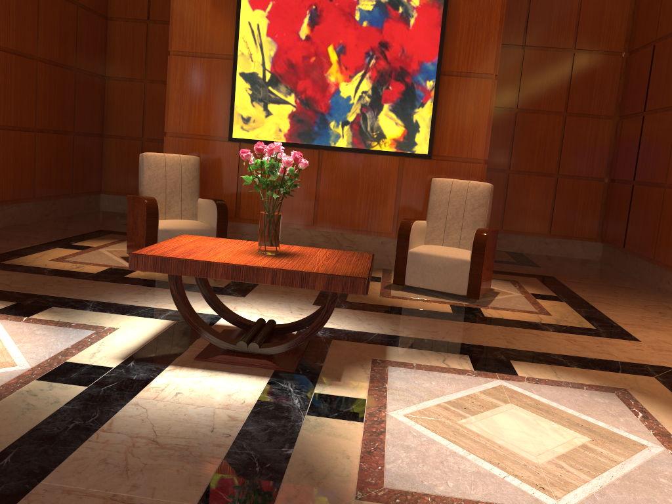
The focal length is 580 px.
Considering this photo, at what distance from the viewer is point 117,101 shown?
8.12 meters

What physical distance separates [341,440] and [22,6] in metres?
6.13

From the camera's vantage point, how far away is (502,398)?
2.80 m

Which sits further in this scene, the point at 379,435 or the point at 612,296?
the point at 612,296

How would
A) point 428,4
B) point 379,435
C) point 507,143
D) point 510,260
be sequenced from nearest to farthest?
point 379,435 < point 428,4 < point 510,260 < point 507,143

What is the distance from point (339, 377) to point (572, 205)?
5.78 meters

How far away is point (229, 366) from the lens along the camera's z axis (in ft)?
9.51

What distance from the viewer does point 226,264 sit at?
9.07 feet

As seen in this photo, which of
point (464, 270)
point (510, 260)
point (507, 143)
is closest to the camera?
point (464, 270)

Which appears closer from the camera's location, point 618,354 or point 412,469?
point 412,469

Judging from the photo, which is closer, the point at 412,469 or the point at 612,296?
the point at 412,469

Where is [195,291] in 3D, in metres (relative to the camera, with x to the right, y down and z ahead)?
(-1.04, 0.46, 4.32)

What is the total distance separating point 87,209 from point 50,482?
22.4 ft

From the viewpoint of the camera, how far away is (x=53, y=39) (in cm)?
683

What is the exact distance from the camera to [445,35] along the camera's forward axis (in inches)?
216

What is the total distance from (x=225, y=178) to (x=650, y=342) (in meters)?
3.98

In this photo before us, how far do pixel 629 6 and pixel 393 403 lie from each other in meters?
6.82

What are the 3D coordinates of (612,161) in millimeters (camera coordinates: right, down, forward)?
(3588, -877, 7542)

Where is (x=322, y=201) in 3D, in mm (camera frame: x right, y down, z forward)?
(-134, -275, 5789)

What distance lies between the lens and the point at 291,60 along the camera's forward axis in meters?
5.60

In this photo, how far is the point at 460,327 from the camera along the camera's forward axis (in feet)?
13.0

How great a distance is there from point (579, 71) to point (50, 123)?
260 inches

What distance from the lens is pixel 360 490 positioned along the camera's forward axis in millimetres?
1922
